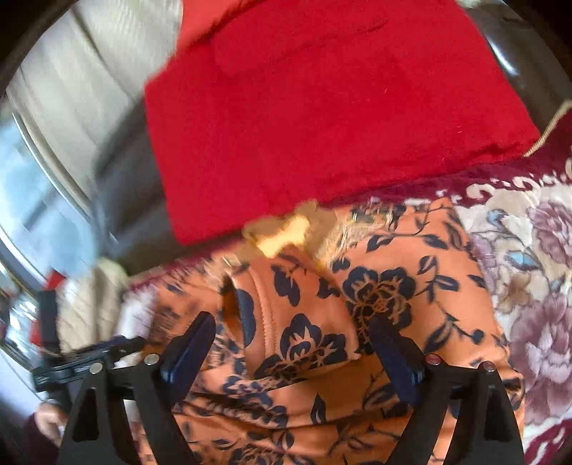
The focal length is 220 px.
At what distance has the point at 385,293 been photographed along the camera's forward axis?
167mm

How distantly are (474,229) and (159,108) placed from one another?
2.183 feet

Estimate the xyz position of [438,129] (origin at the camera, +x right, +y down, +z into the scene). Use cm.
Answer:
(24.4, -20.1, 25.9)

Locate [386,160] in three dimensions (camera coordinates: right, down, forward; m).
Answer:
(0.155, -0.146, 0.308)

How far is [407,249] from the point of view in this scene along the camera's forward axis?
18.2 cm

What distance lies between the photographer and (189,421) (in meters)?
0.171

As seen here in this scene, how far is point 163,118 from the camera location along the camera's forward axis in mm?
395

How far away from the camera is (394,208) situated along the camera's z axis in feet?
0.762

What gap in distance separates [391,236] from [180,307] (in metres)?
0.302

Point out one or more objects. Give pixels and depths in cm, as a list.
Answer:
- red cushion (322,107): 31.4 cm

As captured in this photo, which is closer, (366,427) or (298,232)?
(366,427)

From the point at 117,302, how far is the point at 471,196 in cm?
82.0

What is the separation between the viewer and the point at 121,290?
0.524 meters

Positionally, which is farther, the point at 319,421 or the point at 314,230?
the point at 314,230

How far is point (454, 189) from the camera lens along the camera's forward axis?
0.242 metres

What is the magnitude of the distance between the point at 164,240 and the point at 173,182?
151mm

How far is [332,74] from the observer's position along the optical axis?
28.7cm

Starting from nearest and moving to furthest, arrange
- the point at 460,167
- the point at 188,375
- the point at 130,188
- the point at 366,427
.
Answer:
the point at 188,375, the point at 366,427, the point at 460,167, the point at 130,188
